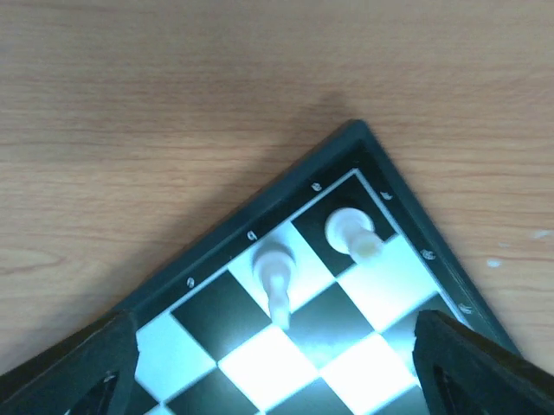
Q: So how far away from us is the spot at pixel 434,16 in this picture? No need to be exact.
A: Roughly 0.13 m
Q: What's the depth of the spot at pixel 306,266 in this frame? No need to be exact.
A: Roughly 0.14 m
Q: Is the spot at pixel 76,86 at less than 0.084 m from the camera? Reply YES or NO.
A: NO
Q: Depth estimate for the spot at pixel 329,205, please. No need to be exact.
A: Roughly 0.13 m
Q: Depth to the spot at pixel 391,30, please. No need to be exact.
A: Roughly 0.14 m
